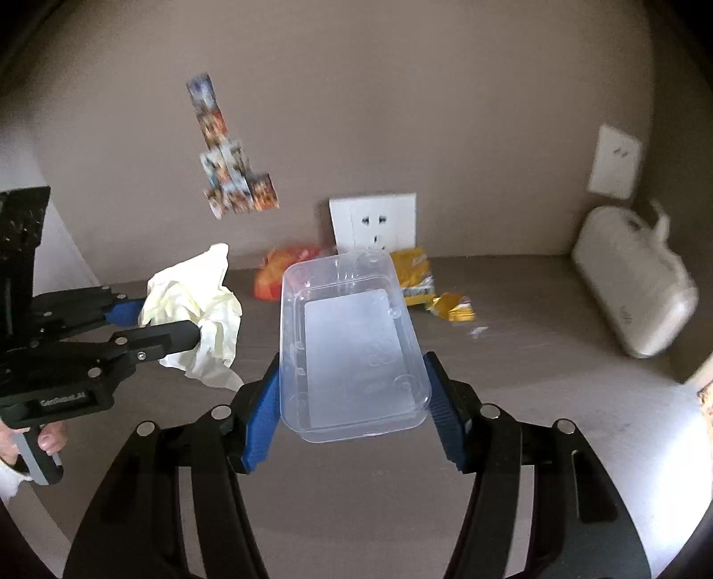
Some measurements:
Input: Determine the distance from the spot at [218, 87] to the spot at [163, 432].
(A) 534 millimetres (B) 269 millimetres (C) 136 millimetres
Output: B
Input: So which is further, the spot at [163, 432] or the spot at [228, 287]?
(A) the spot at [228, 287] (B) the spot at [163, 432]
Output: A
Input: Estimate depth: the spot at [218, 87].
(A) 176 millimetres (B) 97 millimetres
Output: A
Input: Camera distance of the spot at [409, 108]?
(A) 117 millimetres (B) 194 millimetres (C) 71 millimetres (D) 43 millimetres
Output: B
Input: Answer this for the image: the spot at [470, 287] closer to the camera than the spot at [260, 474]?
(A) Yes (B) No
Output: B
Input: Compute the depth of the spot at [134, 207] in camera coordinates.
(A) 1793 millimetres (B) 502 millimetres (C) 948 millimetres (D) 265 millimetres
Output: D
Input: what's the real distance the spot at [228, 287] to the spot at [260, 474]
(A) 228 millimetres (B) 919 millimetres (C) 458 millimetres
Output: A
